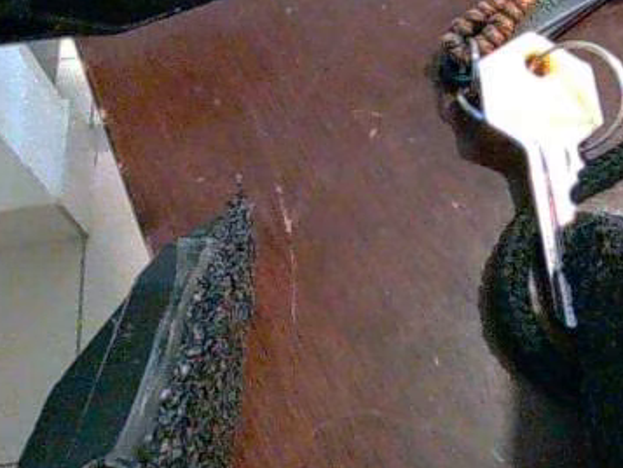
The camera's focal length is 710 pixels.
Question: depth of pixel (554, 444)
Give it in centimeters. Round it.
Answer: It's roughly 10 centimeters from the lens.

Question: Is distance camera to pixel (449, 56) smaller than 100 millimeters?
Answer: nope

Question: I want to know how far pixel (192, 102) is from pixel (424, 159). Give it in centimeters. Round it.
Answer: I get 5 centimeters.

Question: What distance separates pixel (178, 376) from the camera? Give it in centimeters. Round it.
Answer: The camera is 8 centimeters from pixel (178, 376).

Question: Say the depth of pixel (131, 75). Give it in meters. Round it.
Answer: Roughly 0.14 meters from the viewpoint.

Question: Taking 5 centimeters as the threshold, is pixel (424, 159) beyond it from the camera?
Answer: yep

